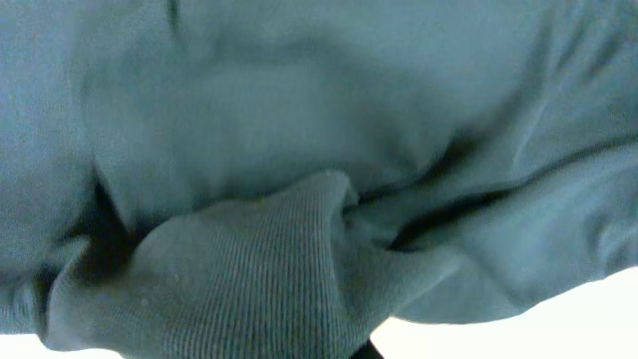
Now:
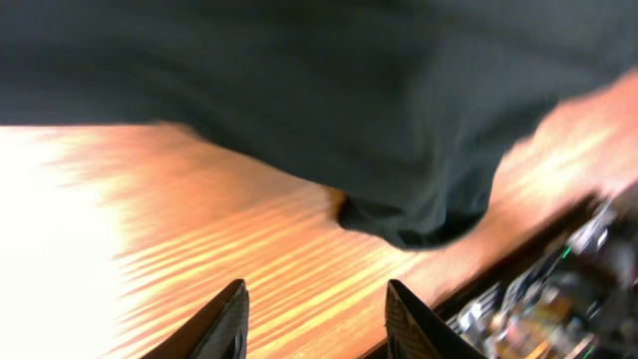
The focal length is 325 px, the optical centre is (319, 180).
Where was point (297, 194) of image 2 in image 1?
out of view
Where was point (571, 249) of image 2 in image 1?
out of view
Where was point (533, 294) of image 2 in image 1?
out of view
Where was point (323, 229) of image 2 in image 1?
out of view
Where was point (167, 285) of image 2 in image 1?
out of view
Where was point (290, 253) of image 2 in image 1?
out of view
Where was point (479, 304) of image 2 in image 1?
out of view
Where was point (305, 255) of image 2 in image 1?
out of view
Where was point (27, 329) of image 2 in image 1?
out of view
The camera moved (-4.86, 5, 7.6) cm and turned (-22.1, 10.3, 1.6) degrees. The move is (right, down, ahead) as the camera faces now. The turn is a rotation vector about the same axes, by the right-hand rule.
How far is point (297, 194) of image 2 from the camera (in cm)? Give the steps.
Same point in image 1: out of view, so can't triangulate
Depth: about 18.1 cm
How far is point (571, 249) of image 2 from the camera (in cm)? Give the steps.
Same point in image 1: out of view, so can't triangulate
Depth: about 39.3 cm
